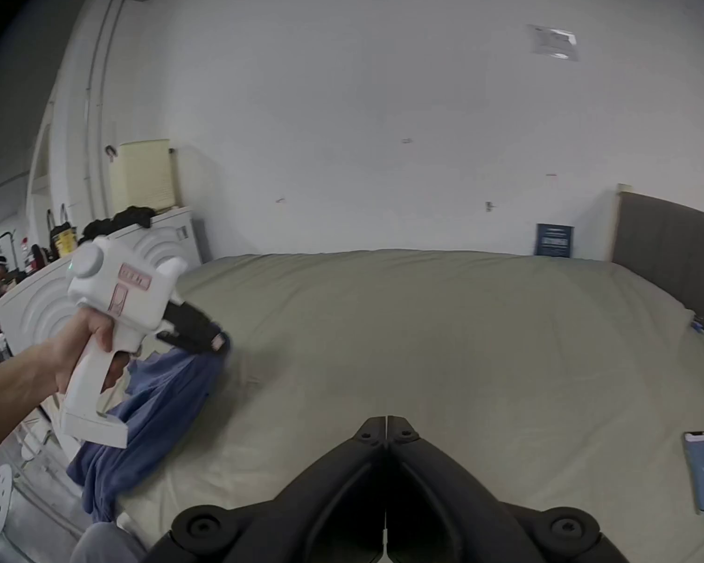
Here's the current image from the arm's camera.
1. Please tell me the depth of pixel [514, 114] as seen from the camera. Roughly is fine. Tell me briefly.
Depth: 0.80 m.
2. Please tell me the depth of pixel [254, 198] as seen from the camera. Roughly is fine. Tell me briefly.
Depth: 1.35 m.
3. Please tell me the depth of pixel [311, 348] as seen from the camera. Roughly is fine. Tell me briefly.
Depth: 0.50 m.
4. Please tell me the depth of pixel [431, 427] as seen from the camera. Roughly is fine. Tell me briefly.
Depth: 0.29 m.
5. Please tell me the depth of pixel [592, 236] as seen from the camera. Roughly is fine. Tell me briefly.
Depth: 0.83 m.
